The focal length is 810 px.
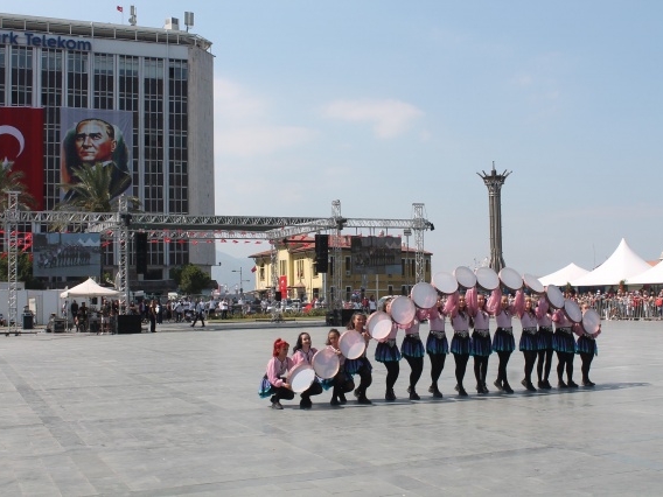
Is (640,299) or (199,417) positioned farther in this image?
(640,299)

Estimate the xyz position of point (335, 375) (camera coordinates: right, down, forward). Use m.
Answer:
(0.06, 1.88, 12.05)

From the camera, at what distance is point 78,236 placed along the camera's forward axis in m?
43.7

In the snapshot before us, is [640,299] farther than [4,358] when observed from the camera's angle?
Yes

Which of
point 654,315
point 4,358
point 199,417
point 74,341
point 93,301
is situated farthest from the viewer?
point 93,301

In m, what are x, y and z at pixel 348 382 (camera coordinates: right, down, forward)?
(0.25, 2.01, 12.24)

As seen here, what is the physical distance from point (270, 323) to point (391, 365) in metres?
36.5

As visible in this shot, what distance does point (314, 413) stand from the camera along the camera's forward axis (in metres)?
11.5

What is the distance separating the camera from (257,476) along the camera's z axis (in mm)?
7427

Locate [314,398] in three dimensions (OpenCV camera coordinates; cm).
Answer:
(-27, 241, 1307)

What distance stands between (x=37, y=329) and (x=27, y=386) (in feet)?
103

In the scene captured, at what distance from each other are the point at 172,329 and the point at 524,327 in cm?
3230

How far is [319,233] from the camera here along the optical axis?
44626mm

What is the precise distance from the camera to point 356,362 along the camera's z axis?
12203 millimetres

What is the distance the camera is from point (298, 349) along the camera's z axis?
12.1 m

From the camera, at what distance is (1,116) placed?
79.1 metres

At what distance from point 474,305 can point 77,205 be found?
51246 mm

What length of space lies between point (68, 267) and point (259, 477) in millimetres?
38378

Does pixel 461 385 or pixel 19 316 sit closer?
pixel 461 385

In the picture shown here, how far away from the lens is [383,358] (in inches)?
487

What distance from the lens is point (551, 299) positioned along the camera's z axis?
43.9 ft

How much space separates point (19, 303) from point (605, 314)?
108ft

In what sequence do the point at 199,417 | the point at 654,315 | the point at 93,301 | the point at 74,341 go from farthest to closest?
the point at 93,301, the point at 654,315, the point at 74,341, the point at 199,417
